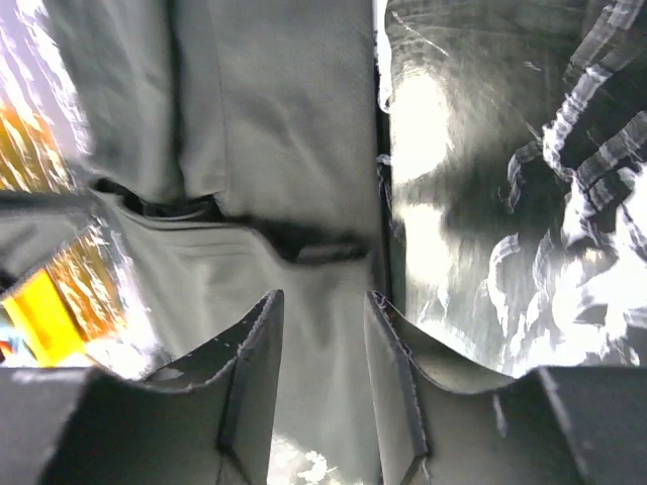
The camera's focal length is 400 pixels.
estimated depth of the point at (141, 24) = 19.2 centimeters
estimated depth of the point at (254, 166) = 20.2 centimeters
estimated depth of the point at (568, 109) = 11.3 centimeters
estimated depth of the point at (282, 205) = 20.2 centimeters
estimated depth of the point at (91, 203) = 30.4 centimeters
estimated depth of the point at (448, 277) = 16.5 centimeters
